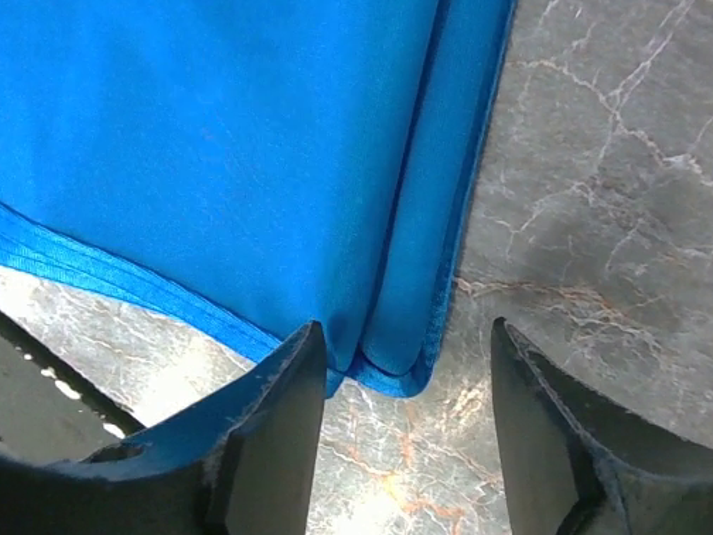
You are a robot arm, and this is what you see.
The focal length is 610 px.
**Question:** Distance from the end of the fingers to the blue cloth at 156,111, please. Answer in cm.
**Answer:** Estimated at 9.4 cm.

